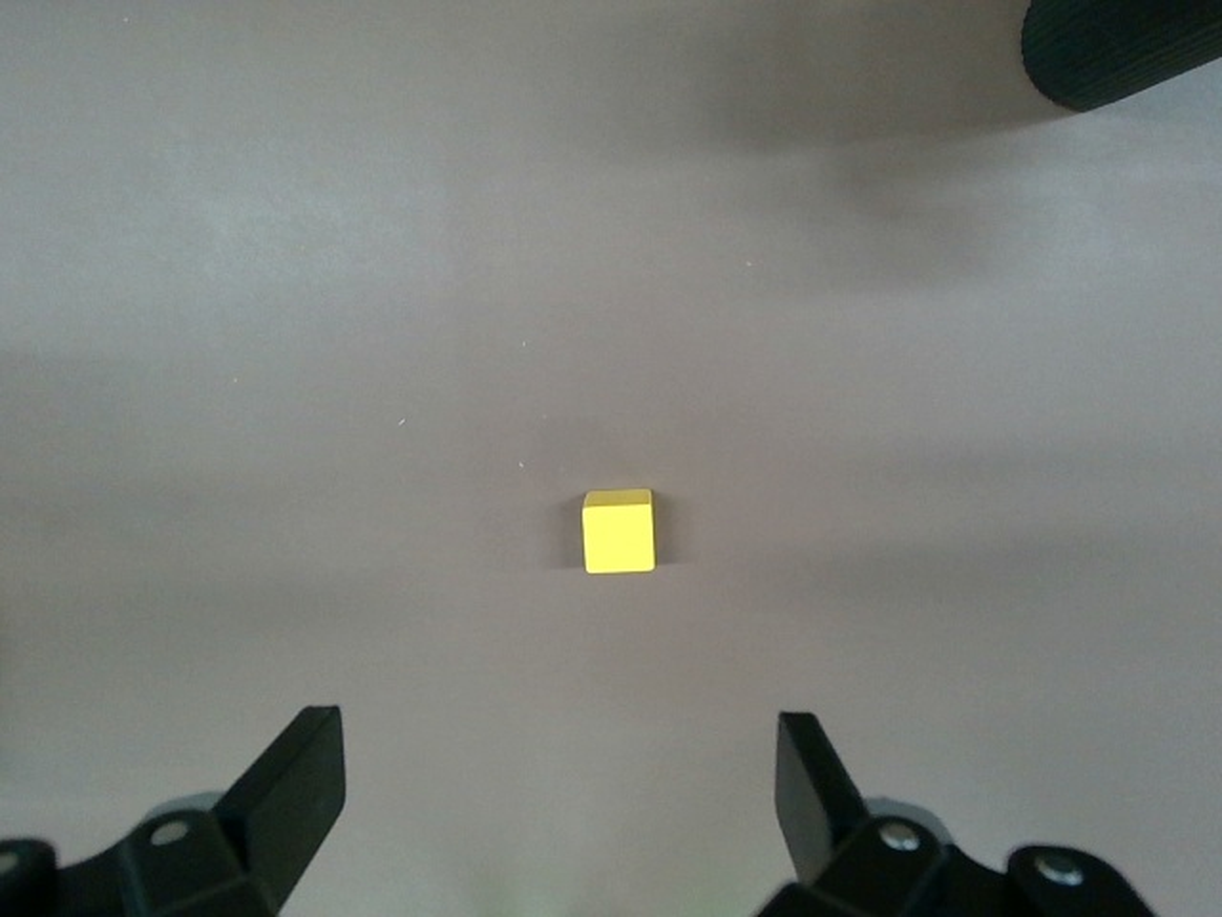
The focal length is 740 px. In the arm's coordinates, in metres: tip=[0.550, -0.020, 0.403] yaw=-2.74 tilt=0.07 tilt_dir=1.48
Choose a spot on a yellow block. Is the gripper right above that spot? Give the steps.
Yellow block: at (617, 516)
Where the gripper would land: (614, 444)
Offset right in the picture ~ 0.003 m
Offset up in the picture ~ -0.044 m
Picture right, in the arm's axes = (cos(yaw), sin(yaw)) = (cos(-2.74), sin(-2.74)) = (-0.920, -0.391)
Picture up, in the arm's axes = (-sin(yaw), cos(yaw)) = (0.391, -0.920)
Move = offset right * picture right + offset up * picture up = 0.003 * (-0.920, -0.391) + (-0.044) * (0.391, -0.920) = (-0.020, 0.039) m
New position = tip + move = (0.550, -0.020) + (-0.020, 0.039) = (0.530, 0.019) m
Distance to move = sqrt((-0.020)**2 + 0.039**2) = 0.044 m
Lined up (within 0.02 m)? 0.044 >= 0.02, so no
